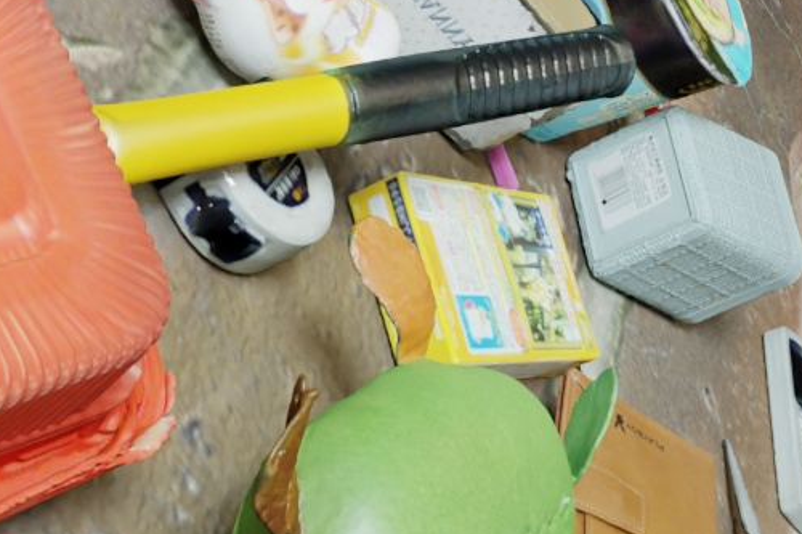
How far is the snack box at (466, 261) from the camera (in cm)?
67.0
